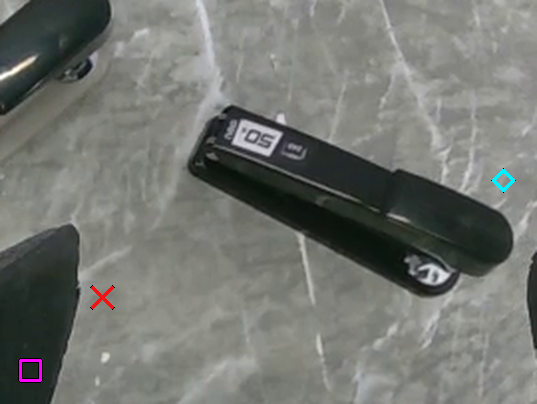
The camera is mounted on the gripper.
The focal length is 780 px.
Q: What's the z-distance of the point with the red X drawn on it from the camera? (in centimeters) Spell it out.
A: thirty-five centimetres
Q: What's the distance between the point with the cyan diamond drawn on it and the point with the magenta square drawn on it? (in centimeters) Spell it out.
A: thirty-six centimetres
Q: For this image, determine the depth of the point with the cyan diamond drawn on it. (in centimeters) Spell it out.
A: forty-four centimetres
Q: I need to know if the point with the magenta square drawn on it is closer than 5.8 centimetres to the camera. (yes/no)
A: no
